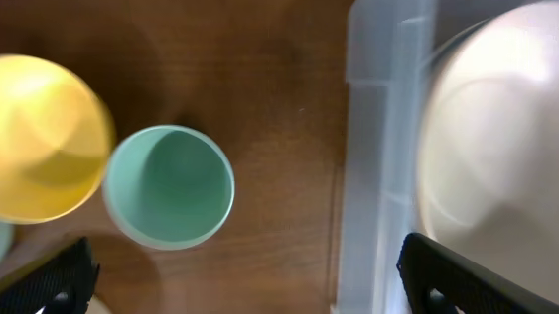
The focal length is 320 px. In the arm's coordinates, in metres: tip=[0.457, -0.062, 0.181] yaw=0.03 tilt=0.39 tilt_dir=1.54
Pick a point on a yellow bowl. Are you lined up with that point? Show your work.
Yellow bowl: at (24, 131)
Going straight down, the gripper lands at: (244, 162)
Error right in the picture: about -0.187 m
Error up in the picture: about 0.026 m
Picture right, in the arm's axes = (cos(yaw), sin(yaw)) = (cos(0.03), sin(0.03)) = (1.000, 0.030)
Picture up, in the arm's axes = (-sin(yaw), cos(yaw)) = (-0.030, 1.000)
Move = error right * picture right + error up * picture up = -0.187 * (1.000, 0.030) + 0.026 * (-0.030, 1.000) = (-0.188, 0.020) m
New position = tip + move = (0.457, -0.062) + (-0.188, 0.020) = (0.269, -0.042) m
Length of the move = sqrt((-0.188)^2 + 0.020^2) = 0.189 m
Lined up (within 0.02 m)? 0.189 >= 0.02, so no
